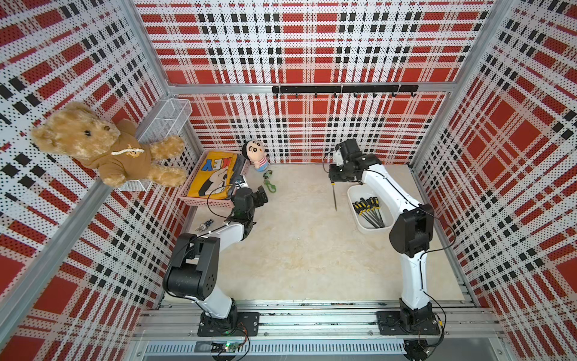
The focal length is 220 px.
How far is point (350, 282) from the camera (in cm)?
84.1
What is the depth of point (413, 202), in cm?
57.0
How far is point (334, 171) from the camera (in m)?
0.85
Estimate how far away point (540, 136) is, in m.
0.62
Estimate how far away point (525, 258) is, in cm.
65.9
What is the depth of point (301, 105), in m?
1.00
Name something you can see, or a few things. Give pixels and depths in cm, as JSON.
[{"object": "cartoon boy plush doll", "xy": [255, 151], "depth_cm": 110.2}, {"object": "green keychain toy", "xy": [272, 188], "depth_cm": 114.0}]
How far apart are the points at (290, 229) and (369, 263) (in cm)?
36.1
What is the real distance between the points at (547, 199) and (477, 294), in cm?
45.2
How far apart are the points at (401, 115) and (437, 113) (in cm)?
15.5
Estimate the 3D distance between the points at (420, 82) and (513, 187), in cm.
52.2
